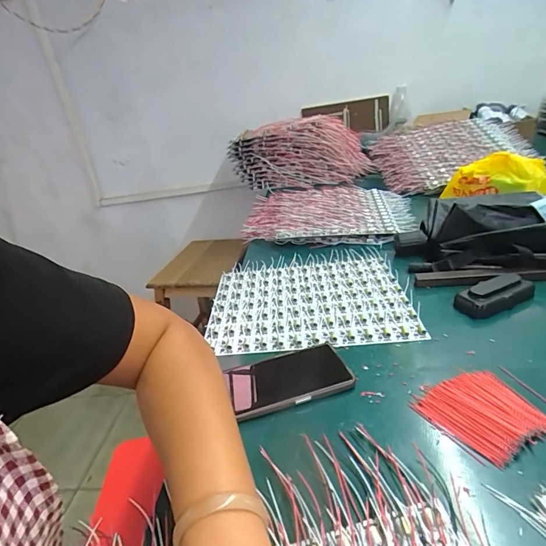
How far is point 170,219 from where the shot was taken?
1.625 m

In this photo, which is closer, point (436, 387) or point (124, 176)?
point (436, 387)

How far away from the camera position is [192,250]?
1.364 meters

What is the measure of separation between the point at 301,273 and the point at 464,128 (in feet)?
2.375

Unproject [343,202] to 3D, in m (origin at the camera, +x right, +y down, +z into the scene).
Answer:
(0.167, -0.168, 0.918)

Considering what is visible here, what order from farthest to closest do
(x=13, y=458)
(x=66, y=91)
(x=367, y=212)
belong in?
1. (x=66, y=91)
2. (x=367, y=212)
3. (x=13, y=458)

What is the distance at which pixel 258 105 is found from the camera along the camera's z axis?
1.479 metres

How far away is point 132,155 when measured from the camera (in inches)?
59.74

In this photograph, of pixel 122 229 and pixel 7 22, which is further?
pixel 122 229

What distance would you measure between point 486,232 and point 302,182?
0.654 m

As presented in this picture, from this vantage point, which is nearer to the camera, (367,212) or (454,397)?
(454,397)

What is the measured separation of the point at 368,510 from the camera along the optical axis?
0.302 m

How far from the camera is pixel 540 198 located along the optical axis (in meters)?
0.589

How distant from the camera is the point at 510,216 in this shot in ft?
1.973

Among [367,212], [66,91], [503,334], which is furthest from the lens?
[66,91]

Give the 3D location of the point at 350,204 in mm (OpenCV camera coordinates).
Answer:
(178, -158, 893)

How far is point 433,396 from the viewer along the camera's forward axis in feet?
1.283

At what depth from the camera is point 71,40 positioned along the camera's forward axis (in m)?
1.279

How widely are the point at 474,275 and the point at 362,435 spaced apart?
33.8cm

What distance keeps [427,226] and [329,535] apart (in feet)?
1.712

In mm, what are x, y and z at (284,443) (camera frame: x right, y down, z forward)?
(11, 160, 362)

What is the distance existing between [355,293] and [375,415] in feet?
0.764

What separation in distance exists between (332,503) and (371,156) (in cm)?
102.8
